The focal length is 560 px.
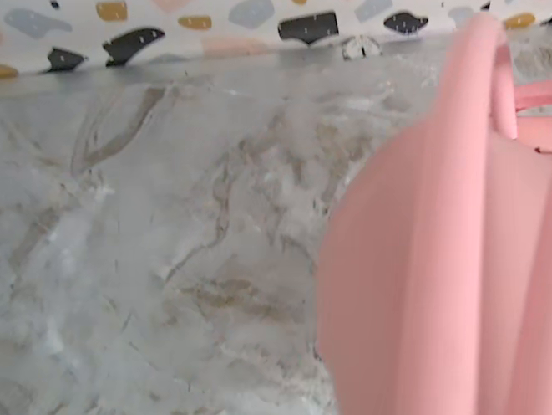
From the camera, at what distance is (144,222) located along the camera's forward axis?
451mm

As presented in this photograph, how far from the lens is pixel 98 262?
0.436 m

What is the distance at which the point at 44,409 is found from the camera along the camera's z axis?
0.393 metres

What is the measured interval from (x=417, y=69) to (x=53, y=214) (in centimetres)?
31.3

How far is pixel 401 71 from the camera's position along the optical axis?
0.524 m

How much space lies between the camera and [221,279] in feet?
1.404

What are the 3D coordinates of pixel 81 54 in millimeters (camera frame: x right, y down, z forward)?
(-148, -119, 530)

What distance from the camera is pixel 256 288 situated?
0.425 metres

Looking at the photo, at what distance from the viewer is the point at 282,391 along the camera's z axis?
390 millimetres

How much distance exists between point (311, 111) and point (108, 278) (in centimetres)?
19.3

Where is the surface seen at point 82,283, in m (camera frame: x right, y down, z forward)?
(-0.116, 0.044, 0.430)

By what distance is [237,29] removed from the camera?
0.535 metres

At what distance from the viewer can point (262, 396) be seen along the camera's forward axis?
390 mm

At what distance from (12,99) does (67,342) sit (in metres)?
0.191

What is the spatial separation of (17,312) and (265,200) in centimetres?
16.3

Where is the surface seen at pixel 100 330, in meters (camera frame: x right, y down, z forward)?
(-0.101, 0.071, 0.415)
